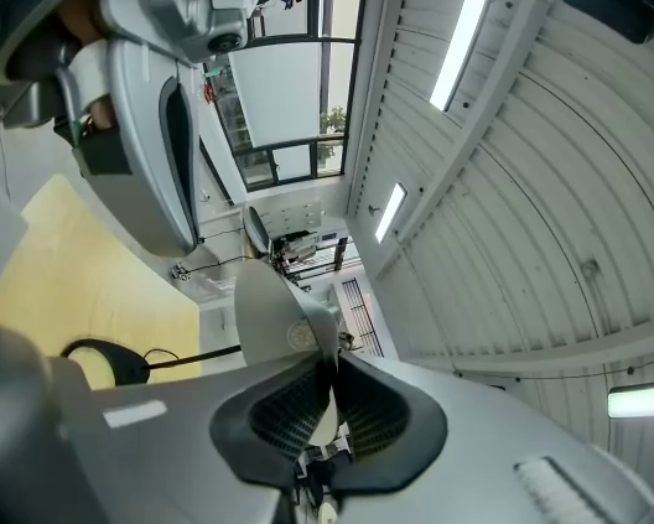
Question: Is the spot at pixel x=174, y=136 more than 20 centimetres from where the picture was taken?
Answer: nope

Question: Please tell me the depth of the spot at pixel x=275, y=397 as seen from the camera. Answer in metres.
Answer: approx. 0.066 metres

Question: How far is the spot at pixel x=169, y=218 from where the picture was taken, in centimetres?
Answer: approx. 7.3 centimetres

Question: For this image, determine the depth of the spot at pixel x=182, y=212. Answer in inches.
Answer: approx. 3.3 inches

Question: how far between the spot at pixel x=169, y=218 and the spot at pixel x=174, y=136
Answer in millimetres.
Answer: approx. 57 millimetres

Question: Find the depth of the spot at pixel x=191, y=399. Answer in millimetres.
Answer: approx. 48 millimetres

